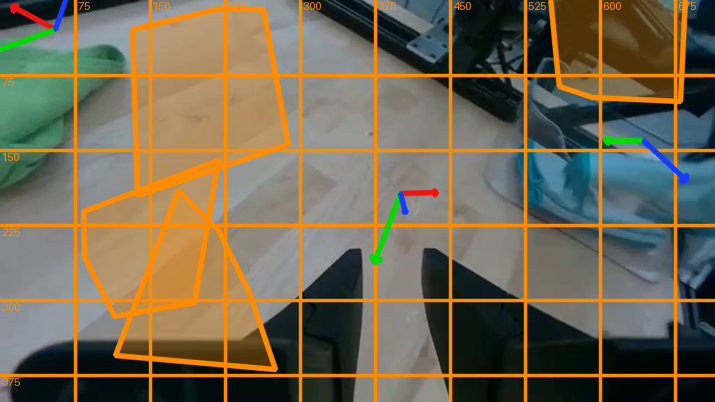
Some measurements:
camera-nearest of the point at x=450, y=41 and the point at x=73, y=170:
the point at x=73, y=170
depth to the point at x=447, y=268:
9.0 cm
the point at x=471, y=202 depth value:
39.6 cm
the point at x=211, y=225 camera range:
28.6 cm
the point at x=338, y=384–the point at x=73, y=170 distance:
31.5 cm
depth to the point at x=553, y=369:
4.6 cm
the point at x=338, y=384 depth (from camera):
6.4 cm
